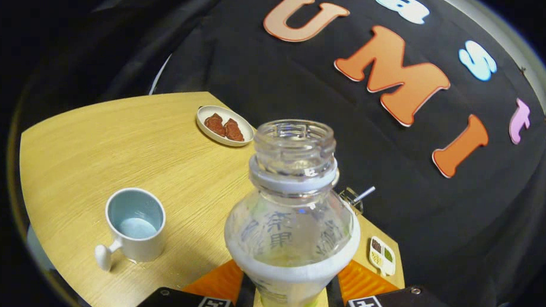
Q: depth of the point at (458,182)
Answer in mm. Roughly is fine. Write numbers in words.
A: Four hundred seventy-six millimetres.
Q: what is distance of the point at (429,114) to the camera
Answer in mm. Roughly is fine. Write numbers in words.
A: Four hundred seventy-nine millimetres.
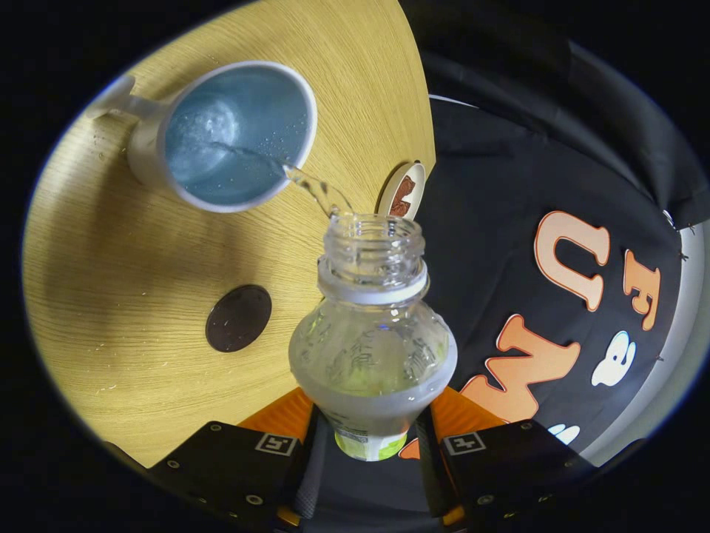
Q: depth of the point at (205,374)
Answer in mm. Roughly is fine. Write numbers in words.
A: Two hundred forty-four millimetres.
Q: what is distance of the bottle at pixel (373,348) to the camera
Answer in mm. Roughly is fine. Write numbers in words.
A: Seventy-six millimetres.
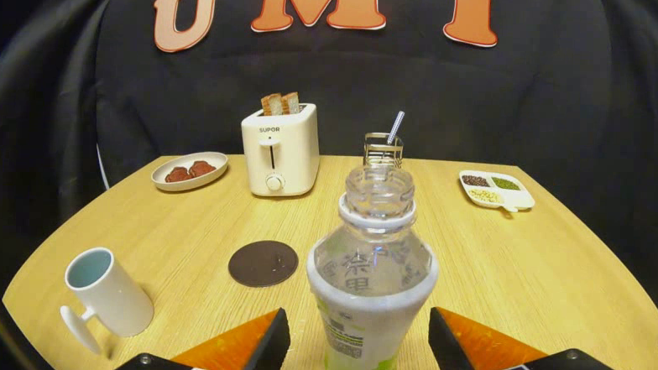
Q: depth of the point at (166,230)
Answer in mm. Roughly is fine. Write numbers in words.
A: Three hundred seventy-four millimetres.
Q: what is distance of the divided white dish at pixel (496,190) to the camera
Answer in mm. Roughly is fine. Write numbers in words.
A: Four hundred fifty-nine millimetres.
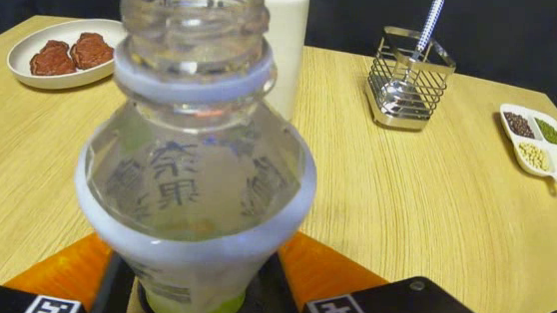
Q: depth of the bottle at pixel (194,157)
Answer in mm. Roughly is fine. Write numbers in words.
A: Sixty-nine millimetres.
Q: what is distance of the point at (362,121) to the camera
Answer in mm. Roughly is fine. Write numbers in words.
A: Three hundred sixty-two millimetres.
